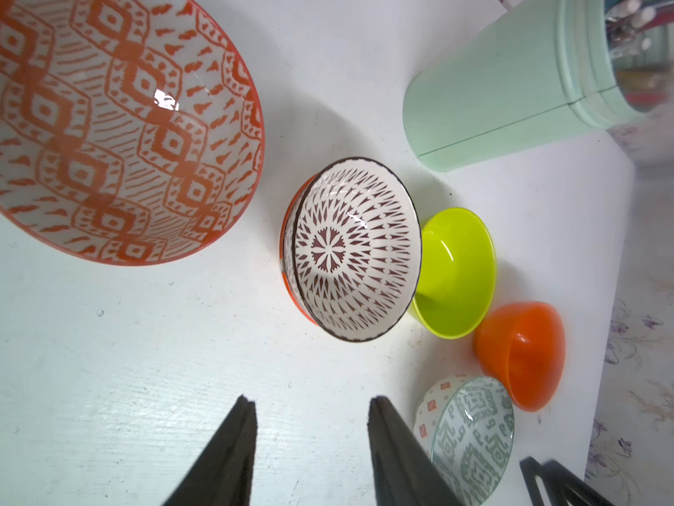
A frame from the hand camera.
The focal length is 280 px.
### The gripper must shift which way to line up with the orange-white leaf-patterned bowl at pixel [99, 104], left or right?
left

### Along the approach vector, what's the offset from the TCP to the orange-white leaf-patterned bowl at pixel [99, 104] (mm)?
105 mm

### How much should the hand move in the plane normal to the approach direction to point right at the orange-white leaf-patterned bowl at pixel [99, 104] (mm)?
115 mm to the left, 84 mm up

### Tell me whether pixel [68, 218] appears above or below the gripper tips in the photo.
above

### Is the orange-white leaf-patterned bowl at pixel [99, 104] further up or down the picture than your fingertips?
up

